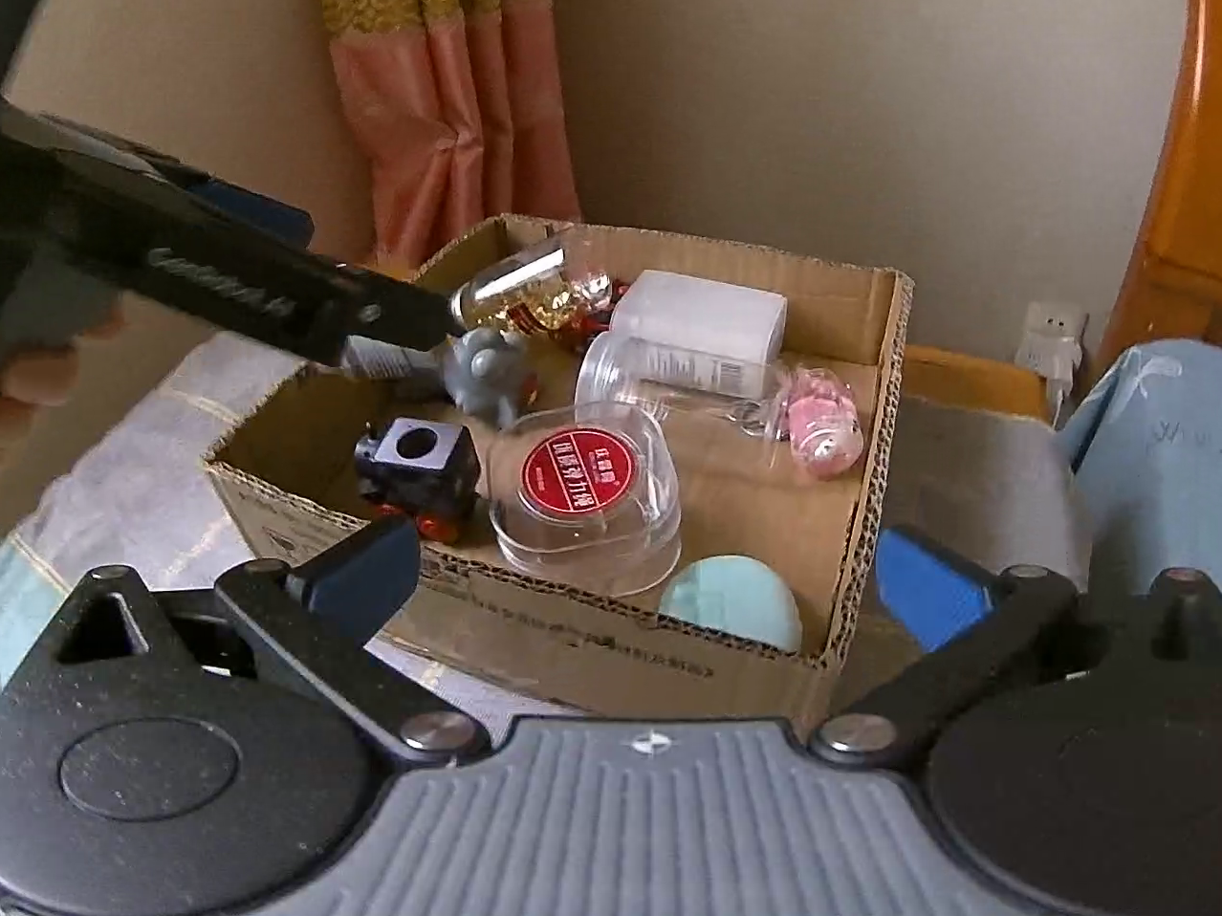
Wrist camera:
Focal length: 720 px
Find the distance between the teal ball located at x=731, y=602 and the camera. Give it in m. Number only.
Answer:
0.240
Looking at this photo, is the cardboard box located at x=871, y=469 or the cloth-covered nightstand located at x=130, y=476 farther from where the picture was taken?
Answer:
cloth-covered nightstand
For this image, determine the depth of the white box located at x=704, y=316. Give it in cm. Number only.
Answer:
37.2
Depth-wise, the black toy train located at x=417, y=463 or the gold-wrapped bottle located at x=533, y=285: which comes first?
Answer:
black toy train
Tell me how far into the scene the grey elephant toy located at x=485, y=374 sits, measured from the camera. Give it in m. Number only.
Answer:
0.334
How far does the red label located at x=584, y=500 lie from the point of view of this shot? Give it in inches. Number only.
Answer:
10.4
